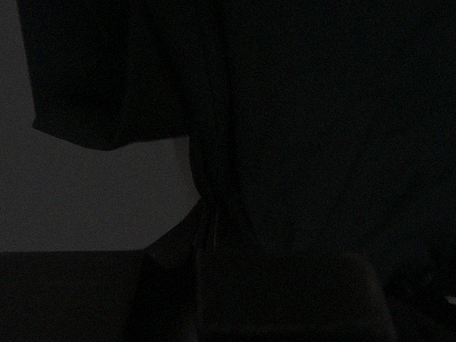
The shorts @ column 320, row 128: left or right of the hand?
right
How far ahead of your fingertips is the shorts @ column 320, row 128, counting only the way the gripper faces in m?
0.021
